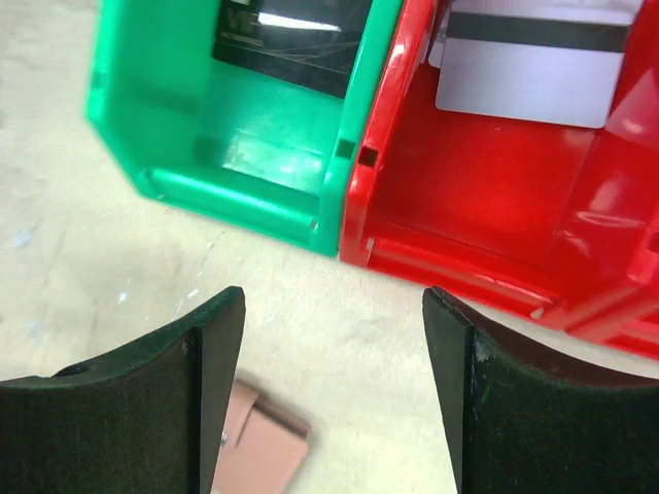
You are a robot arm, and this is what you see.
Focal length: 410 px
What distance is the dark card @ x=293, y=42 from the camera at?
Options: 135 millimeters | 223 millimeters
=> 223 millimeters
I need to know which of point x=341, y=104 and point x=634, y=199 is farther from the camera.
Options: point x=341, y=104 | point x=634, y=199
=> point x=341, y=104
What's the range from the camera to point x=590, y=128?
Options: 209 millimeters | 840 millimeters | 332 millimeters | 528 millimeters
=> 209 millimeters
Any idea how far the dark card @ x=293, y=42 is from point x=341, y=104?
Options: 42 millimeters | 306 millimeters | 158 millimeters | 82 millimeters
=> 42 millimeters
Seen from the camera, which is farther off, point x=175, y=431 or point x=271, y=219?
Options: point x=271, y=219 | point x=175, y=431
=> point x=271, y=219
Distance from camera to point x=307, y=36: does it exceed 100 millimeters?
Options: No | Yes
=> Yes
Checking: how far is point x=271, y=219 from point x=175, y=431?
Options: 63 millimeters | 135 millimeters
=> 135 millimeters
